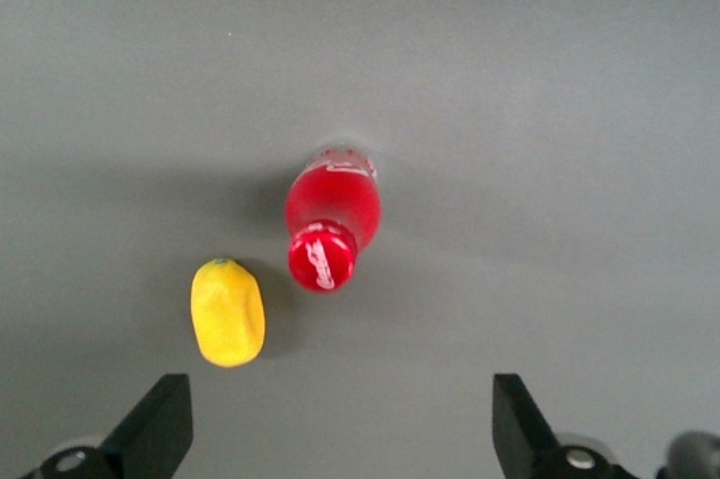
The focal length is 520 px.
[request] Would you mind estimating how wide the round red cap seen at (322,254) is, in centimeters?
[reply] 2.6 cm
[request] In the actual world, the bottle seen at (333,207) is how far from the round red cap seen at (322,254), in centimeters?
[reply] 3.4 cm
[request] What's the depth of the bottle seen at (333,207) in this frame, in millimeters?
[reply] 229 mm
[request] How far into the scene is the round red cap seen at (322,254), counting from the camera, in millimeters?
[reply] 200 mm
